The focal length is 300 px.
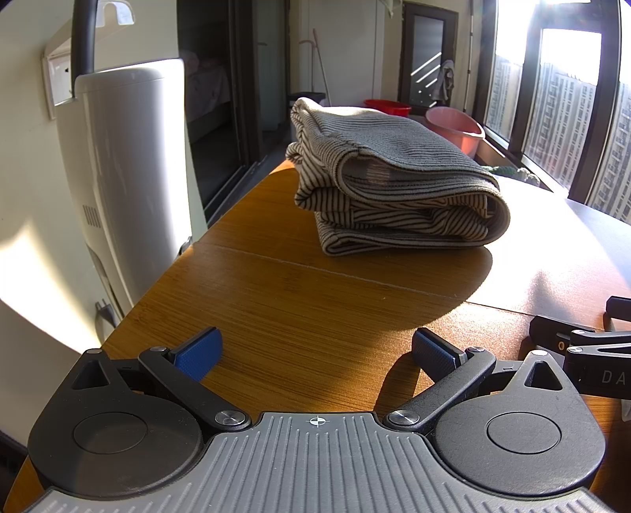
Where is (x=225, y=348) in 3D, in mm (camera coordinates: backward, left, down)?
(-144, 48, 45)

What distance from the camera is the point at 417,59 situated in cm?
175.5

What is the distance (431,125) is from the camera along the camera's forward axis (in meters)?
1.612

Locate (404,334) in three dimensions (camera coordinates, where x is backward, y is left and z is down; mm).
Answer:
(-150, -47, 39)

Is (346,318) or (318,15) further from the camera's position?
(318,15)

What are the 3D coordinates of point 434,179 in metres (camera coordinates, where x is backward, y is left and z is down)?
(-0.165, -0.073, -0.051)

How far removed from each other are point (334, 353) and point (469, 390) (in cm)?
7.9

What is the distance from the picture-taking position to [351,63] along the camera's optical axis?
5.891 feet

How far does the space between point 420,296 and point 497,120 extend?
2.247 meters

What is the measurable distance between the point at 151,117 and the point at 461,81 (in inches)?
93.95

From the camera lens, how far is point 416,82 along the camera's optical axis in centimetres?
186.9

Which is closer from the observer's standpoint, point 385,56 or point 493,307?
point 493,307

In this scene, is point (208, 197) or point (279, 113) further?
point (279, 113)

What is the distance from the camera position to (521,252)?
20.3 cm

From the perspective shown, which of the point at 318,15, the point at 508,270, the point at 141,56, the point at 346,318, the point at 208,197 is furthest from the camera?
the point at 318,15

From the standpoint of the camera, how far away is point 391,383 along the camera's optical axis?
128 mm

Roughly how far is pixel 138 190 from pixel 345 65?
2148 mm

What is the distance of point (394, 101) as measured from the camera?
78.31 inches

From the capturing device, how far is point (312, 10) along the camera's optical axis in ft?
5.027

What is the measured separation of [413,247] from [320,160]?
0.272 feet

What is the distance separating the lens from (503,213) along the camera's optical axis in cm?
17.0

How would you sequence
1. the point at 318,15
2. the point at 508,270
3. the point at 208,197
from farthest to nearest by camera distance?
the point at 318,15 → the point at 208,197 → the point at 508,270

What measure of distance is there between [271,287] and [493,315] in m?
0.142
